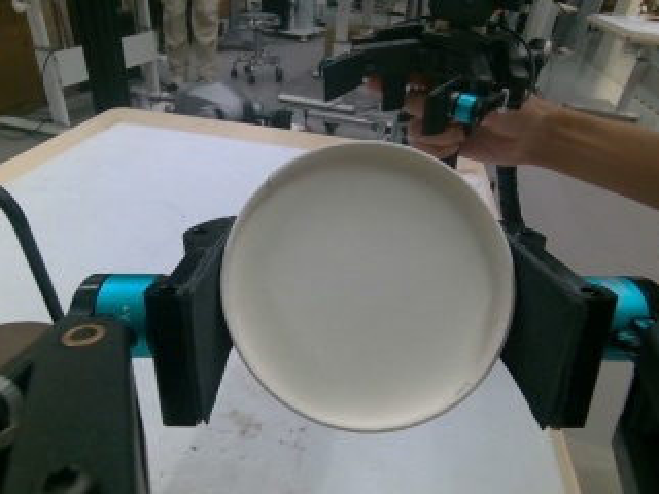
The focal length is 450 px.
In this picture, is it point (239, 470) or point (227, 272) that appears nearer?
point (227, 272)

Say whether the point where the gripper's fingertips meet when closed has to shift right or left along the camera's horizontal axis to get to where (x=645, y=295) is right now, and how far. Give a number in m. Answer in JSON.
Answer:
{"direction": "right", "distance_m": 0.045}

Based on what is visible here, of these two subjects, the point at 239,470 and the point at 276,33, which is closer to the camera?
the point at 239,470

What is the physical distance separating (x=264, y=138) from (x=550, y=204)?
1.79m

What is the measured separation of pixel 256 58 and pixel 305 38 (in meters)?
1.30

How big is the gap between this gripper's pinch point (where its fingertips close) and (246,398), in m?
0.18

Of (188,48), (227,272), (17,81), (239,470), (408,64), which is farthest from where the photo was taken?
(188,48)

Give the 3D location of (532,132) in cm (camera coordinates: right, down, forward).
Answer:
(16.5, -9.3, 36.5)

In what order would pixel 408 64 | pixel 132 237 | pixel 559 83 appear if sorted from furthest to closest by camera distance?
pixel 559 83
pixel 132 237
pixel 408 64

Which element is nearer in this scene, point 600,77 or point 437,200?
point 437,200

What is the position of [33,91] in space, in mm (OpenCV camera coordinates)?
(-1523, -801, 2250)

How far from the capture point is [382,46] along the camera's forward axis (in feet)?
0.97

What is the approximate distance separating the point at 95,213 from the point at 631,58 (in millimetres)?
4132

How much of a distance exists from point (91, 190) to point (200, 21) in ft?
8.76

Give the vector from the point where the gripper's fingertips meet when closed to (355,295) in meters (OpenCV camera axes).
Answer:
(-0.002, 0.001, -0.035)

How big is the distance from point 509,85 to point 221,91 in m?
1.95

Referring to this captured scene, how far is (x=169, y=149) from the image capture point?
0.56 metres

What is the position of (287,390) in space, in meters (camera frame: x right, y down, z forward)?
(-0.007, 0.024, 0.076)

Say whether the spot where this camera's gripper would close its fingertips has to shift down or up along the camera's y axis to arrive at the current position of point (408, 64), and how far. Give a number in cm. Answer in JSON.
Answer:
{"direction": "up", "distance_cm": 13.2}

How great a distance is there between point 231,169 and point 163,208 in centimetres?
11.4

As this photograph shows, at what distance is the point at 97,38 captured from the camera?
3.998 ft

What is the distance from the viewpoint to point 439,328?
0.259 feet

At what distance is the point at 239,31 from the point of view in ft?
12.88

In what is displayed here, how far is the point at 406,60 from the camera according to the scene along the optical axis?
303 mm

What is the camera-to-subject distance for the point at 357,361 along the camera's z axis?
78mm

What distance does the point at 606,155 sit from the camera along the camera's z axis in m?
0.37

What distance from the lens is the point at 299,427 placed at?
0.25 metres
